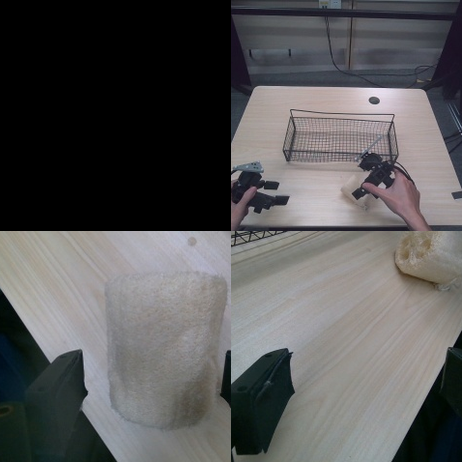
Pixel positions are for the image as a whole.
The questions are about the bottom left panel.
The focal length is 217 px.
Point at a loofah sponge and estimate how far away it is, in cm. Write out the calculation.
Position in the image: (165, 352)
Opposite edges: (165, 272), (170, 429)
Apparent size = sqrt((170 - 165)^2 + (429 - 272)^2) = 157 px
Real size ≈ 7.3 cm
Distance = focal length * real size / apparent size = 217 * 7.3 / 157 = 10.1 cm
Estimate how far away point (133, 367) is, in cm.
10.4
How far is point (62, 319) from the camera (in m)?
0.186
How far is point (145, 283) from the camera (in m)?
0.098
